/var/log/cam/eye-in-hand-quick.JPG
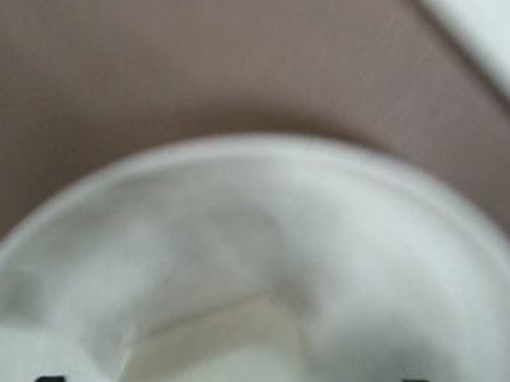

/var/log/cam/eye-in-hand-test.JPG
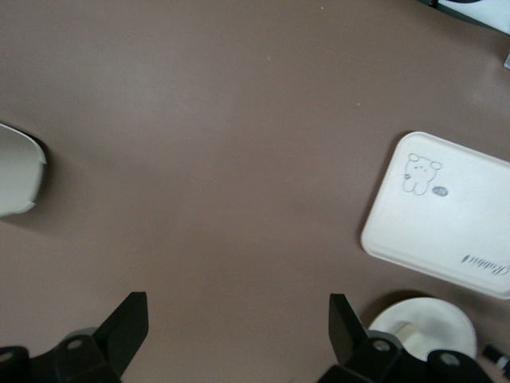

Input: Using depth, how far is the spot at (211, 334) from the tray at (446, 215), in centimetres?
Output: 46.4
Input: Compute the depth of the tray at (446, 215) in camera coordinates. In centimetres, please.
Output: 52.4
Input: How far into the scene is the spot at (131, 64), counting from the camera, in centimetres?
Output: 49.4
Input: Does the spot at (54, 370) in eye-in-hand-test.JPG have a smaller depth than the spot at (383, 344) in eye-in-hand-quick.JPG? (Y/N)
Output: Y
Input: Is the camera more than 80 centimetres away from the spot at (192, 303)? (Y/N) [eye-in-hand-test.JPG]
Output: N
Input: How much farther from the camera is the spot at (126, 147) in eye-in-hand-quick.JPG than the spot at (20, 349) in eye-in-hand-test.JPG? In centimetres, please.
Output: 7.4
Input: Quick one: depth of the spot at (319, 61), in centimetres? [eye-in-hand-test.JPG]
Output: 49.3
